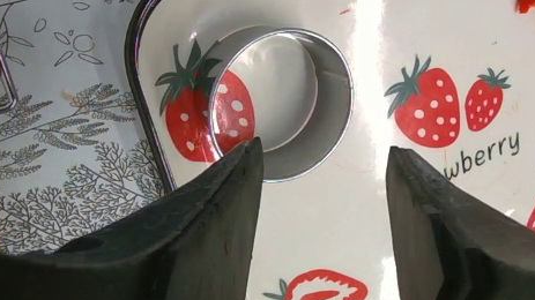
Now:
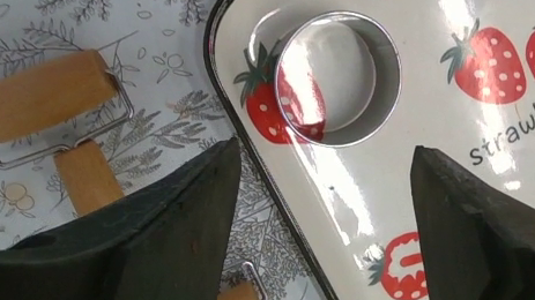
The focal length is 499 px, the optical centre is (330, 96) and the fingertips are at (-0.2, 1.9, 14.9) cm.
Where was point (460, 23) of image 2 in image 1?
[412, 58]
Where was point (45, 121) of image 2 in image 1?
out of view
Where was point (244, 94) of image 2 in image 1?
[165, 98]
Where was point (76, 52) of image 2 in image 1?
out of view
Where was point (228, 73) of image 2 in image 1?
[150, 70]
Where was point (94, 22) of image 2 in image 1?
out of view
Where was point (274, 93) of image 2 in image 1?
[200, 102]
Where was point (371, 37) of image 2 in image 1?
[321, 58]
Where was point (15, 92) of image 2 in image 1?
out of view
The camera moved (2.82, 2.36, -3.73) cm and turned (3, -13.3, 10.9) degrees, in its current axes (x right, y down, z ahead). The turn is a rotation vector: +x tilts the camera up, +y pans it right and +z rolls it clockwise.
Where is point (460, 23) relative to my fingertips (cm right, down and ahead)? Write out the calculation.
Same point in image 1: (412, 58)
Lens distortion: small
With the camera's turn undone = (412, 58) rotated by (-3, 13.3, -10.9) degrees = (530, 55)
Shift in x = 530 − 460 = 70 px
Pixels from centre = 530 − 330 = 200 px
Depth = (focal length × move right − pixels from centre × move ahead) / shift = (499 × 2.82 − 200 × (-3.73)) / 70 = (1407.18 − (-746)) / 70 = 2153.18 / 70 = 30.8 cm
Right of the camera = (x − centre x) × depth / focal length = (460 − 330) × 30.8 / 499 = 8.0 cm
Down from the camera = (y − centre y) × depth / focal length = (23 − 96) × 30.8 / 499 = -4.5 cm
Offset = (right, down, depth) − fingertips = (8.0, -4.5, 30.8) − (-0.2, 1.9, 14.9) = (8.2, -6.4, 15.9) cm
Would closing now pinch that exact spot? no
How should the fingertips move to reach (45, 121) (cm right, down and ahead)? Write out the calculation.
Same point in image 1: out of view, so can't triangulate
Depth by eye ≈ 23.5 cm
Right of the camera ≈ -13.6 cm
Down from the camera ≈ 1.2 cm
Offset = (right, down, depth) − fingertips = (-13.6, 1.2, 23.5) − (-0.2, 1.9, 14.9) = (-13.4, -0.7, 8.6) cm
Would closing now pinch that exact spot? no
